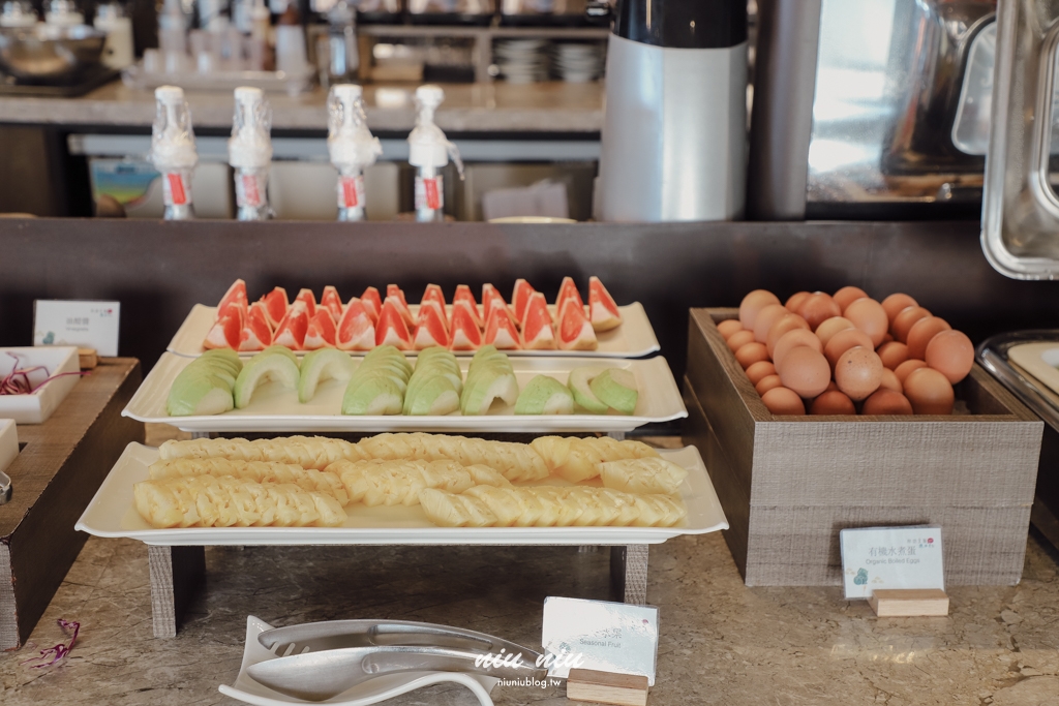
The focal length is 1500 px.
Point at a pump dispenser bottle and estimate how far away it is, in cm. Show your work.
Location: (430, 156)
Edge pixels: (428, 85), (431, 221)
Span in pixels = √((431 − 428)² + (221 − 85)²) = 136 px
Real span ≈ 15.6 cm
Depth = focal length × real span / span in pixels = 1500 × 15.6 / 136 = 172.1 cm
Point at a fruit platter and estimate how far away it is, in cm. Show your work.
Location: (404, 491)
Edge pixels: (97, 491), (712, 491)
Span in pixels = 712 − 97 = 615 px
Real span ≈ 51.9 cm
Depth = focal length × real span / span in pixels = 1500 × 51.9 / 615 = 126.6 cm
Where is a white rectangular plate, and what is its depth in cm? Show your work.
Location: (393, 522)
Edge pixels: (81, 517), (726, 522)
Span in pixels = √((726 − 81)² + (522 − 517)²) = 645 px
Real span ≈ 53.5 cm
Depth = focal length × real span / span in pixels = 1500 × 53.5 / 645 = 124.4 cm
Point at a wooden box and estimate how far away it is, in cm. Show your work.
Location: (858, 471)
Edge pixels: (685, 436), (1030, 502)
Span in pixels = √((1030 − 685)² + (502 − 436)²) = 351 px
Real span ≈ 31.8 cm
Depth = focal length × real span / span in pixels = 1500 × 31.8 / 351 = 135.9 cm
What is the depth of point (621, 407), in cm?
139.6
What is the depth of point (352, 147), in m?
1.705
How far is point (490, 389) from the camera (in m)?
1.388
